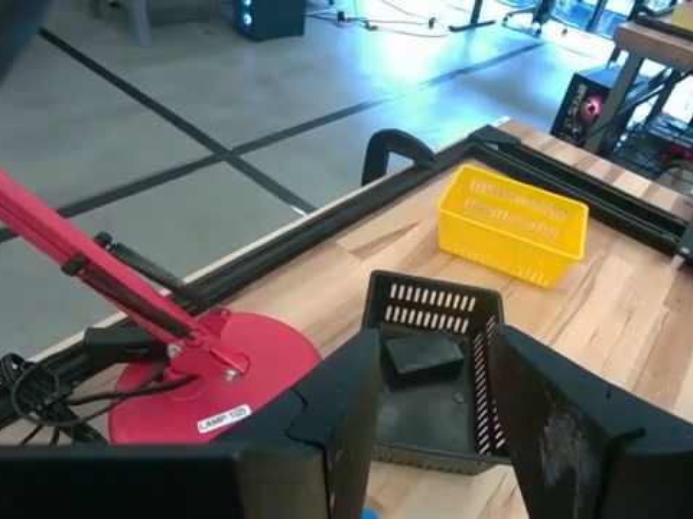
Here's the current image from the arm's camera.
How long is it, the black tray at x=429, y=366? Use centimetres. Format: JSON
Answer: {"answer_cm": 6.0}
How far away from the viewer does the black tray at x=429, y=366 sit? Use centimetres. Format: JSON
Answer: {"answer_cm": 37.8}
